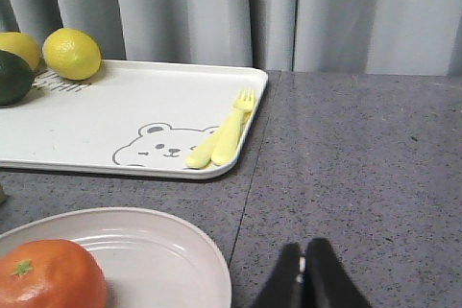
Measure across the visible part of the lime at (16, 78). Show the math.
Actual size ≈ 5.4 cm
Edges: (16, 55), (16, 101)
Size in the image = 101 - 55 = 46 px
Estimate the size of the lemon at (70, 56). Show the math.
Actual size ≈ 6.5 cm
Edges: (61, 76), (83, 32)
Size in the image = √((83 - 61)² + (76 - 32)²) = 49 px
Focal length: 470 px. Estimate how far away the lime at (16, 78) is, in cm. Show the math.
Distance = focal length · actual size / size in the image = 470 · 5.4 / 46 = 55.2 cm
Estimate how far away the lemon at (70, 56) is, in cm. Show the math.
Distance = focal length · actual size / size in the image = 470 · 6.5 / 49 = 62.3 cm
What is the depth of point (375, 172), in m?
0.47
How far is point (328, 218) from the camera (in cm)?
40.7
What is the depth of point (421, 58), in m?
0.70
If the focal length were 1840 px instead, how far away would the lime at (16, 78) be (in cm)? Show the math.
Distance = focal length · actual size / size in the image = 1840 · 5.4 / 46 = 216.0 cm
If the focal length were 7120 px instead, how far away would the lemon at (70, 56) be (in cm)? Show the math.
Distance = focal length · actual size / size in the image = 7120 · 6.5 / 49 = 944.5 cm
